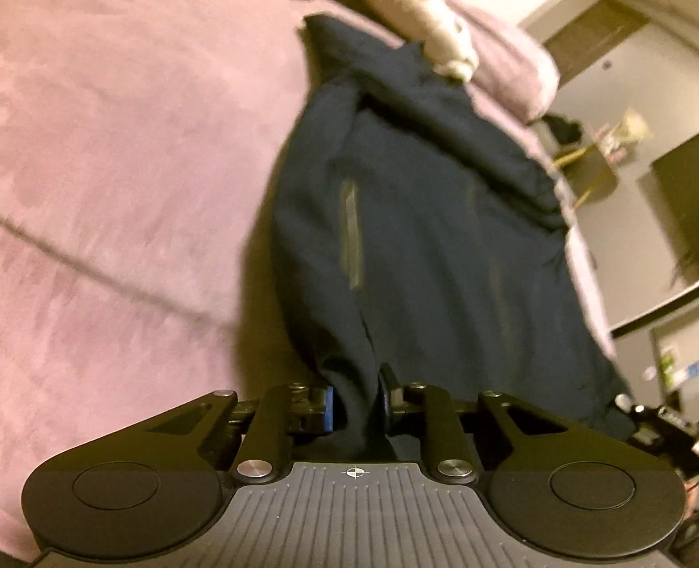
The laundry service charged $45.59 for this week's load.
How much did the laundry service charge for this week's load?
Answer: $45.59
Depth estimate for the spot seen at (117, 170), please. Answer in meters.
Answer: 0.167
How far from the dark navy garment seen at (421, 242) is the spot seen at (117, 170), in meters?
Answer: 0.228
Point (536, 28) — depth, in meters?
Answer: 2.487
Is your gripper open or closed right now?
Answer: It is mostly closed, with fabric pinched between its fingers.
What's the straight distance from point (633, 187) over to point (552, 328), in meters?
Answer: 2.248
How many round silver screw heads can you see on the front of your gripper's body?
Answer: Two
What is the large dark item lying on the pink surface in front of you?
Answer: It is a dark navy piece of clothing.
